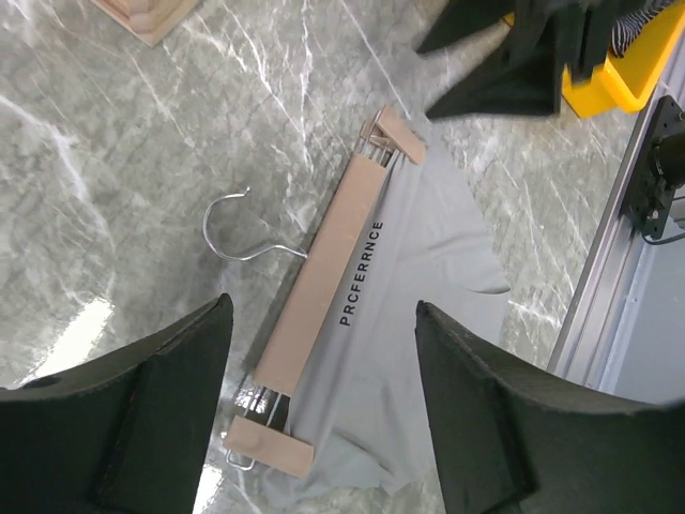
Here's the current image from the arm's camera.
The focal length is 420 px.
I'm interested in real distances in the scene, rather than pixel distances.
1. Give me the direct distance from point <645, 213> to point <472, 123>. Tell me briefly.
The Euclidean distance from point <645, 213> to point <472, 123> measures 266 millimeters.
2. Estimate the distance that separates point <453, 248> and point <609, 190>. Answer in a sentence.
Point <609, 190> lies at a distance from point <453, 248> of about 252 millimeters.
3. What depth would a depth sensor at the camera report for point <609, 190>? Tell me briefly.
Point <609, 190> is at a depth of 489 millimeters.
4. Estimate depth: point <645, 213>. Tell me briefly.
Measured from the camera, point <645, 213> is 497 millimeters away.
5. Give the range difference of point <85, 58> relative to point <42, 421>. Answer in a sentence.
With point <42, 421> set to zero depth, point <85, 58> sits at 213 millimeters.
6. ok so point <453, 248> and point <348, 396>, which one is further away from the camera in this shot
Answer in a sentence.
Of the two, point <453, 248> and point <348, 396>, the farther is point <453, 248>.
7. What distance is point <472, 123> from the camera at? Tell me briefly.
From the lens, point <472, 123> is about 406 millimeters away.
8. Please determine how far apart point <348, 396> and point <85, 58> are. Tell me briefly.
Straight-line distance, point <348, 396> to point <85, 58>: 295 millimeters.
